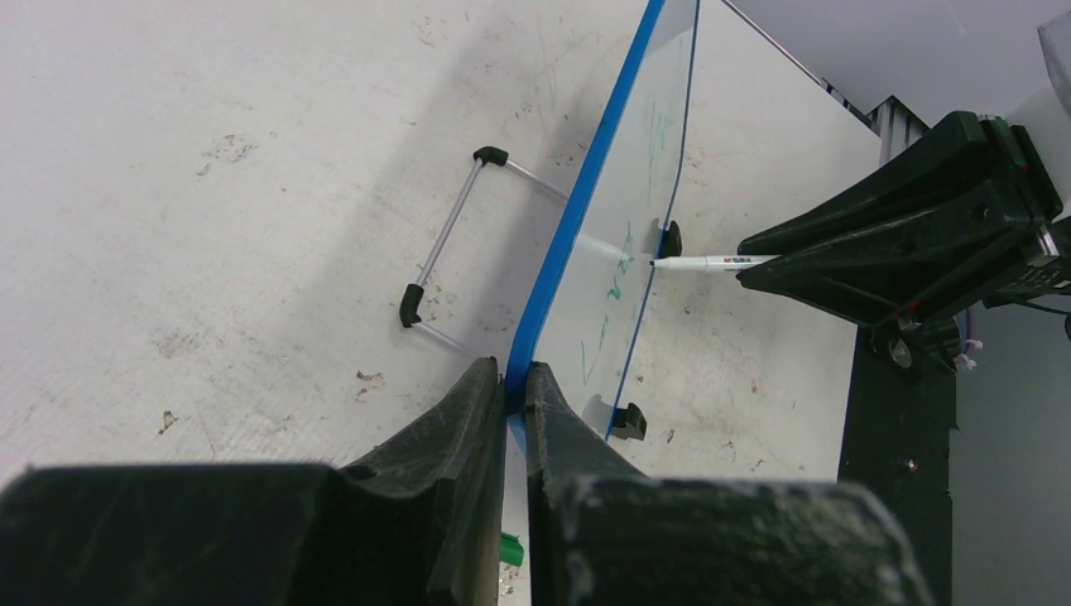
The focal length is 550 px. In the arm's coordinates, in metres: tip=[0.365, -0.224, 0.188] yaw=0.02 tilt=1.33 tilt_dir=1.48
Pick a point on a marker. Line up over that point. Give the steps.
Marker: pixel (734, 264)
Spot straight below the gripper: (388, 459)
Offset right in the picture ≈ 0.162 m
Offset up in the picture ≈ 0.106 m
Picture right, in the arm's axes = (cos(yaw), sin(yaw)) = (cos(0.02), sin(0.02)) = (1.000, 0.020)
Picture up, in the arm's axes = (-sin(yaw), cos(yaw)) = (-0.020, 1.000)
Move = offset right * picture right + offset up * picture up = 0.162 * (1.000, 0.020) + 0.106 * (-0.020, 1.000) = (0.160, 0.109) m
Target = tip + move = (0.365, -0.224) + (0.160, 0.109) = (0.525, -0.115) m
Length of the move = sqrt(0.160^2 + 0.109^2) = 0.194 m
Already lined up (within 0.02 m)? 0.194 >= 0.02, so no
